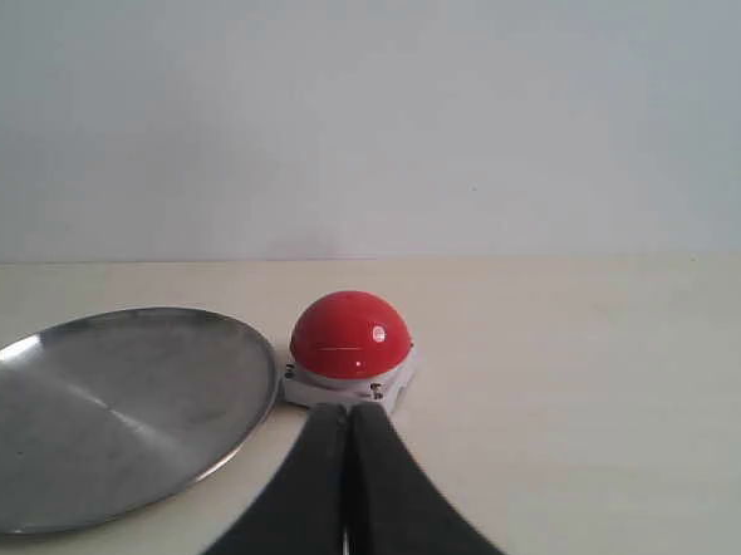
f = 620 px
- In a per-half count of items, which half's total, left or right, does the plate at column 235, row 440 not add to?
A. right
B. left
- A
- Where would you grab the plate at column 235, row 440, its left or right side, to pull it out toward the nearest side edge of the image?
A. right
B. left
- B
